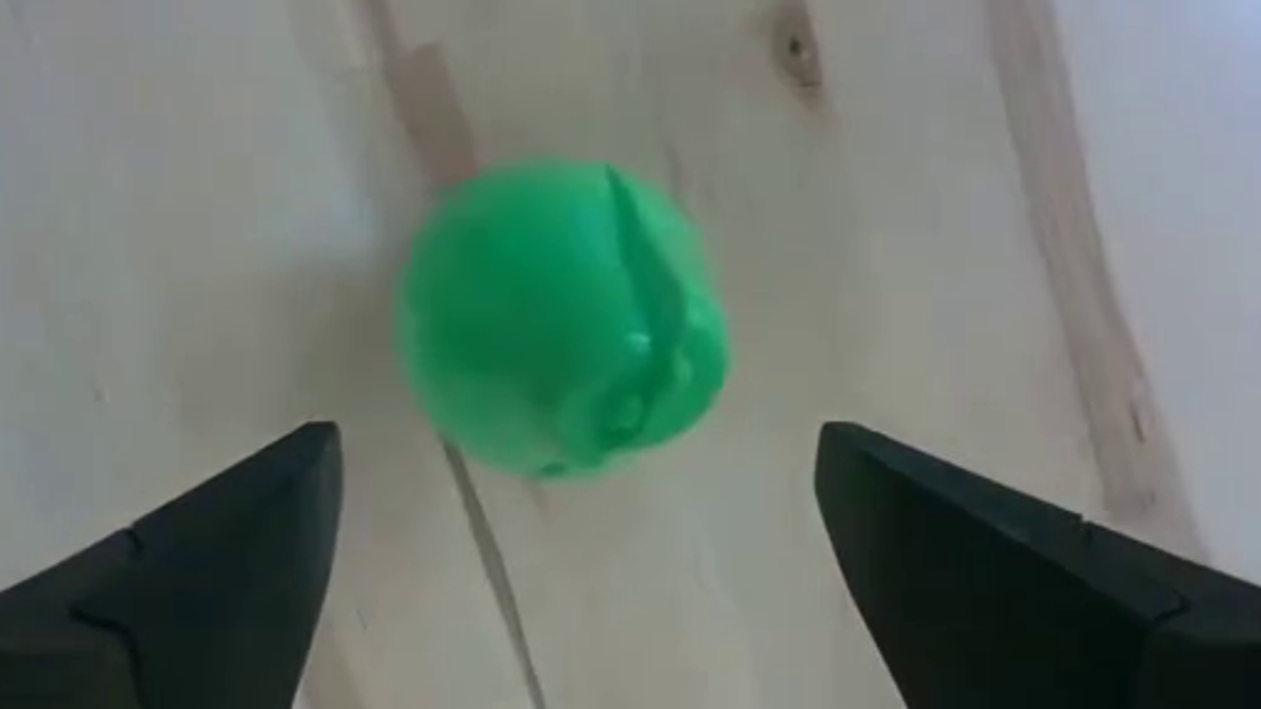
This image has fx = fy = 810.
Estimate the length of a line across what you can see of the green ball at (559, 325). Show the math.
True span ≈ 5.0 cm
Endpoints: (512, 163), (602, 468)
Span in the image = √((602 − 512)² + (468 − 163)²) = 318 px
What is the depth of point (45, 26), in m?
0.15
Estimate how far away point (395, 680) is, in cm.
17.8
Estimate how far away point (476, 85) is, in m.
0.15
